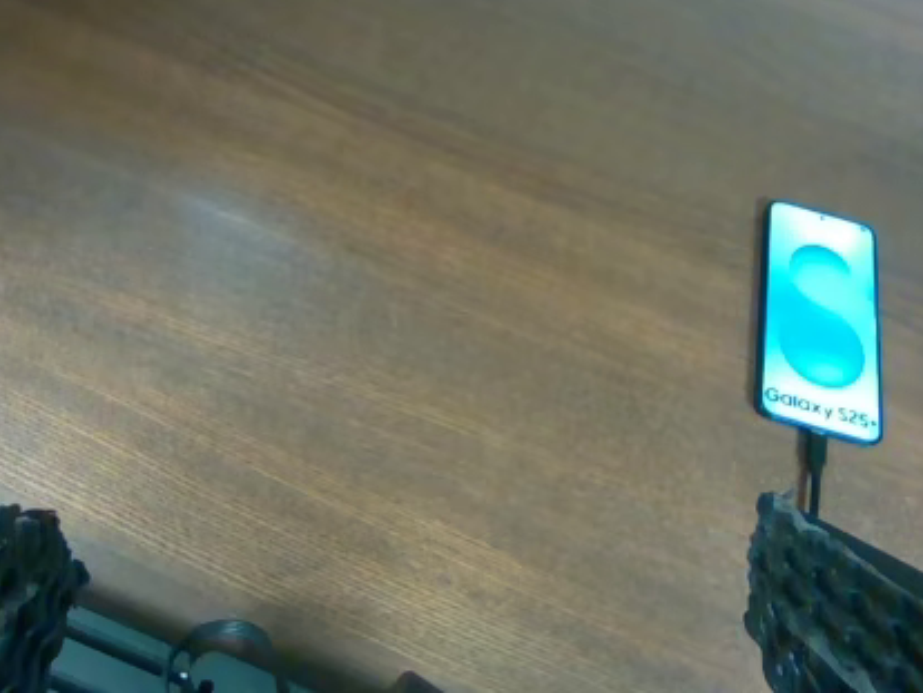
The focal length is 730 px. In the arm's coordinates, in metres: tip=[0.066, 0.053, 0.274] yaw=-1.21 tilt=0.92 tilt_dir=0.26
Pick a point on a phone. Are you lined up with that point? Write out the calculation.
Phone: at (819, 339)
Going straight down, the gripper lands at: (334, 621)
Error right in the image ~ 0.291 m
Error up in the image ~ 0.164 m
Image right, in the arm's axes = (cos(yaw), sin(yaw)) = (cos(-1.21), sin(-1.21)) = (0.353, -0.936)
Image up, in the arm's axes = (-sin(yaw), cos(yaw)) = (0.936, 0.353)
Move = error right * image right + error up * image up = 0.291 * (0.353, -0.936) + 0.164 * (0.936, 0.353) = (0.256, -0.214) m
Goal = tip + move = (0.066, 0.053) + (0.256, -0.214) = (0.322, -0.161) m
Distance to move = sqrt(0.256**2 + (-0.214)**2) = 0.334 m
Lined up (within 0.02 m)? 0.334 >= 0.02, so no
